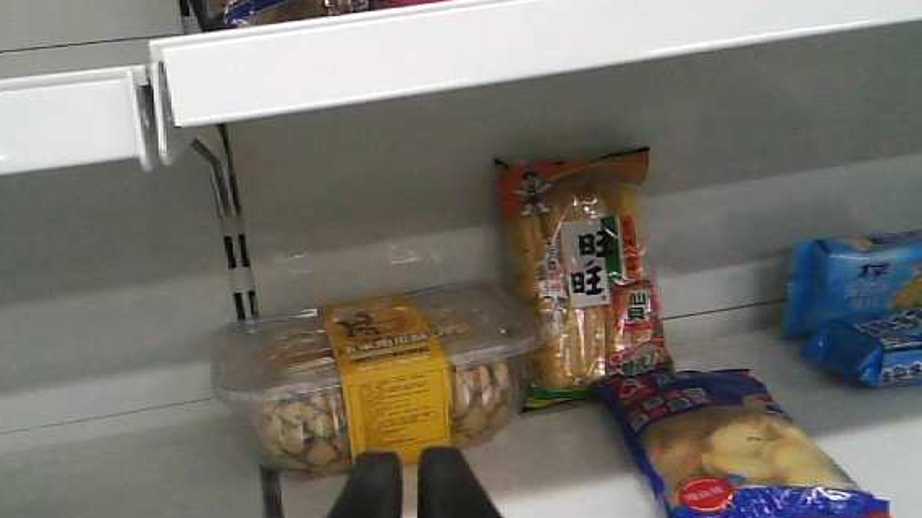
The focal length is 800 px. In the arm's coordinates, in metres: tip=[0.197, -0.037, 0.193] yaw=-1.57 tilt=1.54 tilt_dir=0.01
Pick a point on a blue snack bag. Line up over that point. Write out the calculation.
Blue snack bag: at (736, 457)
Where the gripper would land: (404, 513)
Gap right in the image ≈ 0.183 m
Gap up in the image ≈ 0.313 m
Image right, in the arm's axes = (cos(yaw), sin(yaw)) = (cos(-1.57), sin(-1.57)) = (0.001, -1.000)
Image up, in the arm's axes = (-sin(yaw), cos(yaw)) = (1.000, 0.001)
Move = gap right · image right + gap up · image up = 0.183 · (0.001, -1.000) + 0.313 · (1.000, 0.001) = (0.313, -0.183) m
Goal = tip + move = (0.197, -0.037) + (0.313, -0.183) = (0.510, -0.220) m
Length of the move = √(0.313² + (-0.183)²) = 0.363 m
Lined up to begin with (within 0.02 m)? 0.363 ≥ 0.02, so no
